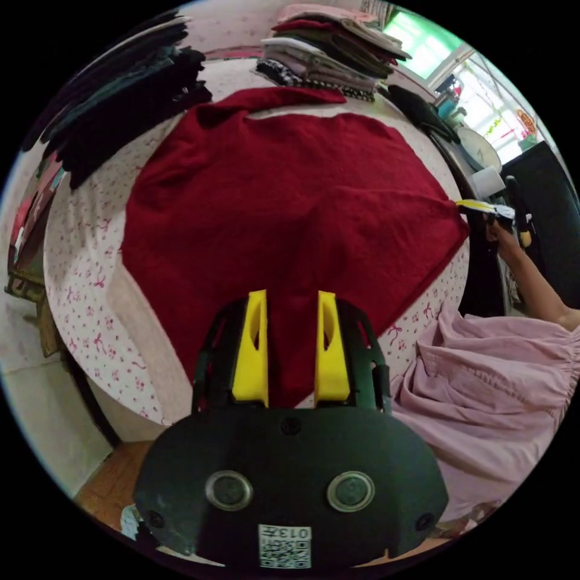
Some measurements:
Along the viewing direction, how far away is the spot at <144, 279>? About 177 mm from the camera.
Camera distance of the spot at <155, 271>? Somewhere near 182 mm.
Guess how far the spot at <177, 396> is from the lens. The depth is 177 mm.
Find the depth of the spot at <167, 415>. Approximately 170 mm.
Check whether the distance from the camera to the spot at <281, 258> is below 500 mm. yep
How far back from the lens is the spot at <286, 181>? Somewhere near 231 mm.
